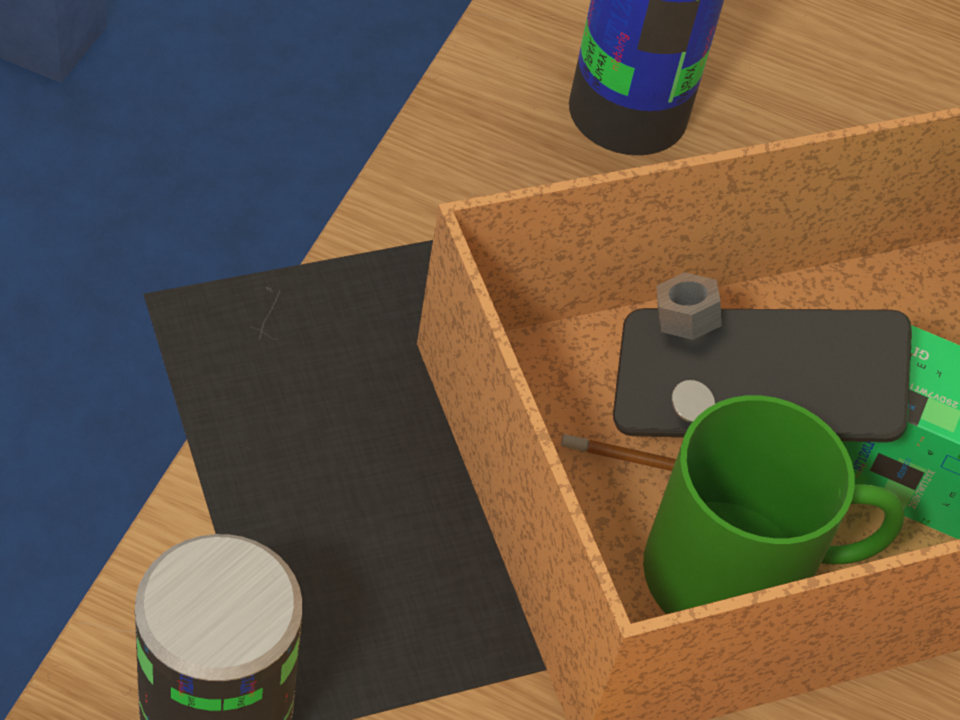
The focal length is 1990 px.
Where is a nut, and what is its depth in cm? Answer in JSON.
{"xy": [689, 306], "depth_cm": 104.3}
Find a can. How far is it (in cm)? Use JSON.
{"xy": [217, 632], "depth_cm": 87.4}
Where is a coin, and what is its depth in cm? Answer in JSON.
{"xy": [691, 399], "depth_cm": 103.5}
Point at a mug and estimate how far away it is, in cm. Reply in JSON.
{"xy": [758, 492], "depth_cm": 105.6}
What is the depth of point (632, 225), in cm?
108.6
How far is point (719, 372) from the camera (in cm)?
104.7
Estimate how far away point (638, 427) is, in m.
1.04
